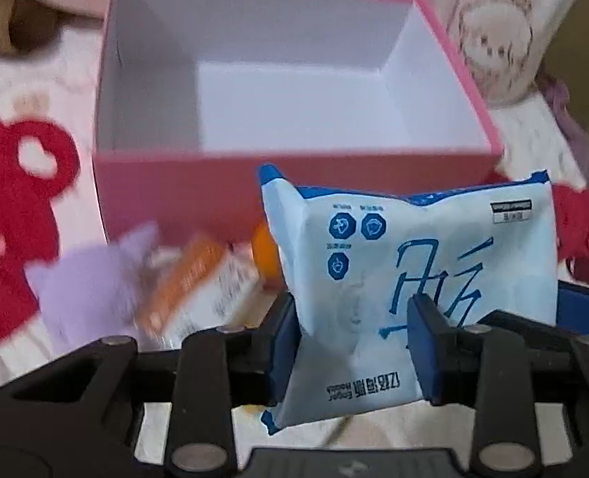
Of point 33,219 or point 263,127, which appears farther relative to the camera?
point 263,127

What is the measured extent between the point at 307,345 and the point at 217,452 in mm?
85

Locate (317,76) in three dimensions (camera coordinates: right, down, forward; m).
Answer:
(0.022, -0.162, 0.507)

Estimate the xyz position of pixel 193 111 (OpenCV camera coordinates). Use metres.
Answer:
(-0.091, -0.113, 0.455)

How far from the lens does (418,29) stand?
45.8 centimetres

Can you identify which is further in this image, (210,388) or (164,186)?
(164,186)

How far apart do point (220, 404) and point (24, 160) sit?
386 mm

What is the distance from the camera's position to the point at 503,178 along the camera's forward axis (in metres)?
0.49

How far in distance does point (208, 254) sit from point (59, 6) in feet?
0.98

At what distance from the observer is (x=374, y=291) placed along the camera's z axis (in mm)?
154

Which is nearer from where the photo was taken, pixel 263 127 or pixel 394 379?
pixel 394 379

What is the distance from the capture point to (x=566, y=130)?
1.801 feet

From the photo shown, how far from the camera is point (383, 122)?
49.5 cm

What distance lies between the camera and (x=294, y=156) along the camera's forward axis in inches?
12.31

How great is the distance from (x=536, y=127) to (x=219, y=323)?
1.407 feet

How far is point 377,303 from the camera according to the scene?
0.509ft

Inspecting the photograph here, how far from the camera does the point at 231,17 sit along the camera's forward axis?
0.44 meters

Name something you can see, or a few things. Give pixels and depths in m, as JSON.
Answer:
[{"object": "pink box", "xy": [193, 190], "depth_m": 0.323}, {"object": "pale blue wipes packet", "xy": [408, 270], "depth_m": 0.158}, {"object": "purple plush toy", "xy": [92, 291], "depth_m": 0.308}]
